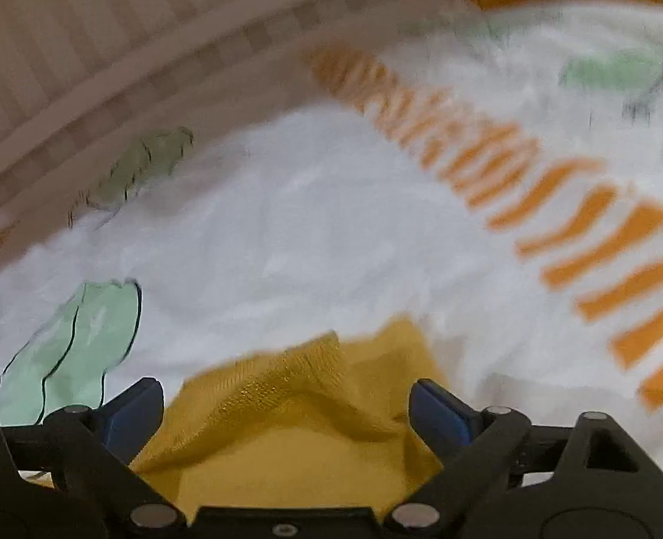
1. Please report the distance between the lens and the point at x=453, y=169. Use centimeters. Just the number.
32.0
2. I need to know if the point at x=484, y=9 is closer than 40 centimetres to the camera.
No.
3. Depth difference? the point at x=623, y=114 vs. the point at x=243, y=433. Use centimeters. Just the number.
11.4
